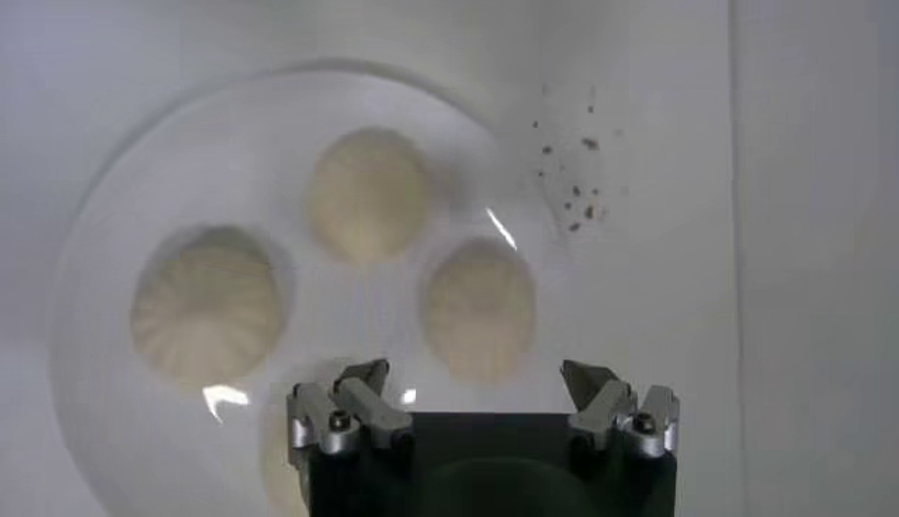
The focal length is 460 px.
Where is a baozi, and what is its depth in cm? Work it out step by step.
Pixel: (481, 308)
Opposite edges: (478, 238), (478, 381)
Span in the image = 381 - 238 = 143 px
Physical span ≈ 10.4 cm
Depth = focal length * physical span / span in the image = 460 * 10.4 / 143 = 33.5 cm
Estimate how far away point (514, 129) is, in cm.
35.6
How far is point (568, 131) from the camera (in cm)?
36.9
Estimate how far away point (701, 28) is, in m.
0.413
